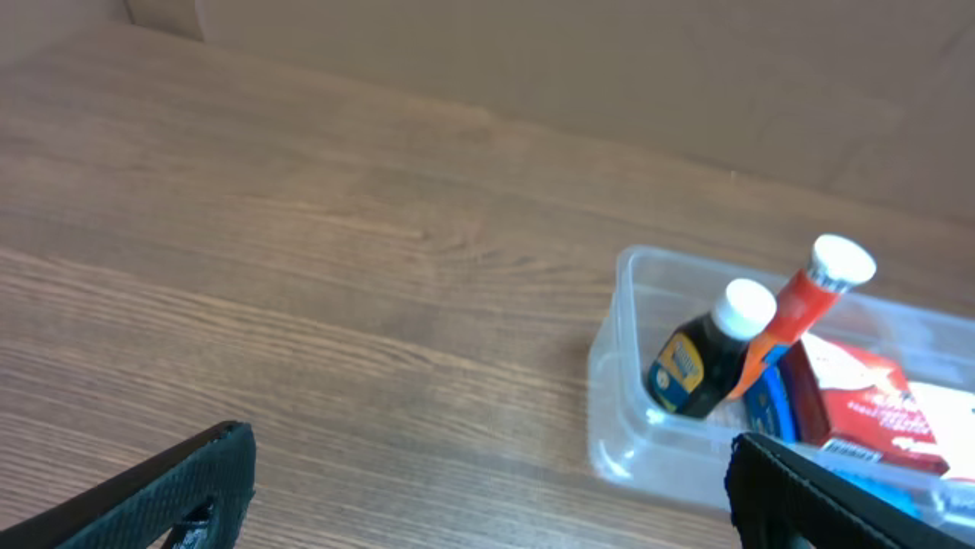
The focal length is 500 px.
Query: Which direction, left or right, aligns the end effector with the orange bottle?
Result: right
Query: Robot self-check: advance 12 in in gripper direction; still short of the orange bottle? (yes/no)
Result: no
